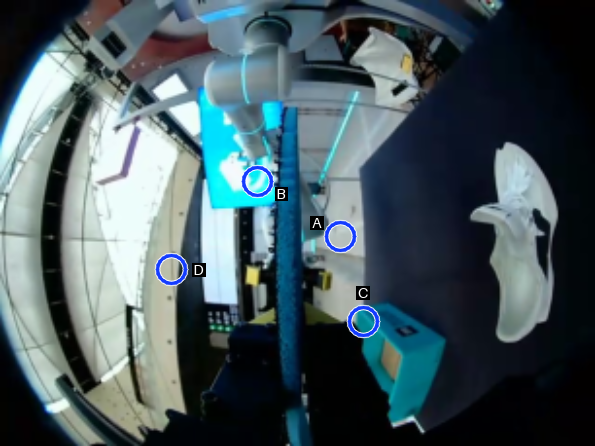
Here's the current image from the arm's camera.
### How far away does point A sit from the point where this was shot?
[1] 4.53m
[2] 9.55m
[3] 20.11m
1

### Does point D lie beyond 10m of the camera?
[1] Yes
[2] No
2

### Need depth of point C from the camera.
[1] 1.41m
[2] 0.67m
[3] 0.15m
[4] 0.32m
2

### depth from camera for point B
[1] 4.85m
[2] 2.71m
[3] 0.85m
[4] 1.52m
4

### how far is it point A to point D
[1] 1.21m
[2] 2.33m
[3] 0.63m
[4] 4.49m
4

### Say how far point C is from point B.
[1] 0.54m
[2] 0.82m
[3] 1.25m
3

